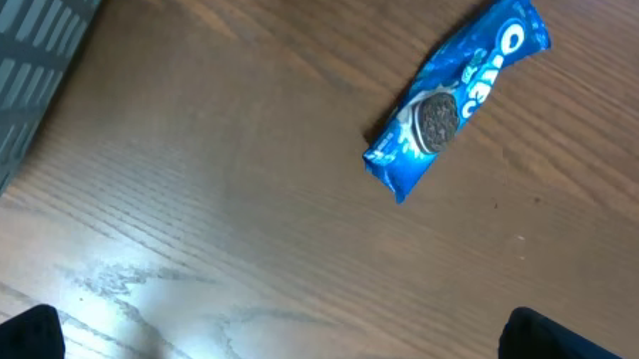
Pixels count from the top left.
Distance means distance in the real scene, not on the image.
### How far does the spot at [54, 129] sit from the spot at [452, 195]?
Somewhere around 32.5 centimeters.

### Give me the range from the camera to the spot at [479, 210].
Around 41.1 centimeters.

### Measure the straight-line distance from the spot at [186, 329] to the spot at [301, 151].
That's roughly 17.4 centimeters.

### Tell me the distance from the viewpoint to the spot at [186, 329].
The spot at [186, 329] sits about 37.0 centimeters away.

